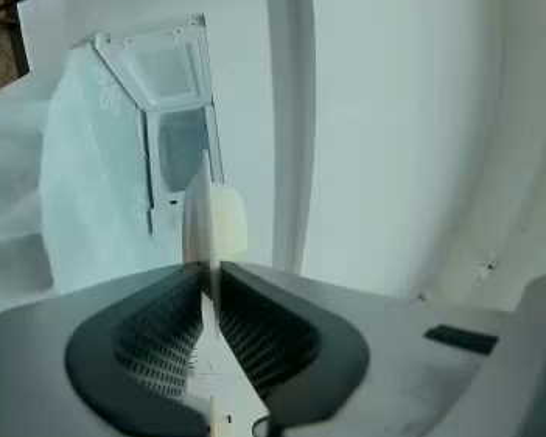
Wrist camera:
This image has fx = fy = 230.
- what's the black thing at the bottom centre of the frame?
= the gripper's fingers
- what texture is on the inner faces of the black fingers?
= a grid of small holes or bumps
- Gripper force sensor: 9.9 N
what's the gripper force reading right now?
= 9.9 N
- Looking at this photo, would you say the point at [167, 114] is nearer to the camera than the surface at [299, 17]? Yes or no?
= Yes
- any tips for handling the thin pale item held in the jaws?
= keep a steady, gentle grip
